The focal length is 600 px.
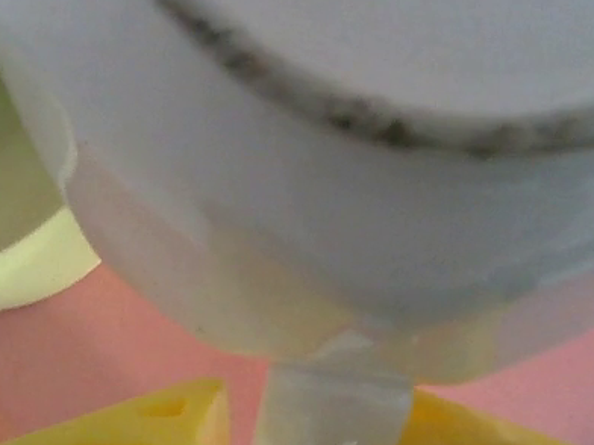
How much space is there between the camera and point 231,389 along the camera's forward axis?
0.446ft

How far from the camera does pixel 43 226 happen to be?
99mm

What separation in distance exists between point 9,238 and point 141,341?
0.167 feet

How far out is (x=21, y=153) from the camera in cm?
8.0

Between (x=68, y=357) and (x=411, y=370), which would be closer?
(x=411, y=370)

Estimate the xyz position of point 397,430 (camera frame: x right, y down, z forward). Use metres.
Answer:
(0.011, 0.023, 0.066)

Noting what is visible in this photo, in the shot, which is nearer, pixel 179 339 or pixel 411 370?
pixel 411 370

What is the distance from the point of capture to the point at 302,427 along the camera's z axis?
6.6cm

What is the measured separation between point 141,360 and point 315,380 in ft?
0.269

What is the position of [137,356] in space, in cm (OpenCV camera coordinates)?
(-3.7, 3.1, 13.6)

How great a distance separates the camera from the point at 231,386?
0.136 metres

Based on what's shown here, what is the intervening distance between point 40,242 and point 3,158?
0.028 m

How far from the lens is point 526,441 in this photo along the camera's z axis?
0.071 m

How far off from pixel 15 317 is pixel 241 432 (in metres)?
0.059

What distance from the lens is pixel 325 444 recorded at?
0.067 m

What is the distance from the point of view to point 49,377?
0.135 m

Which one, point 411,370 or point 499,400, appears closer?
point 411,370

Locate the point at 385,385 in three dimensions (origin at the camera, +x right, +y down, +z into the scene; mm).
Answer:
(10, 18, 65)

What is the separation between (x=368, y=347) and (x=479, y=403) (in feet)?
0.300

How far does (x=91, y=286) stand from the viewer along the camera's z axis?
0.138m
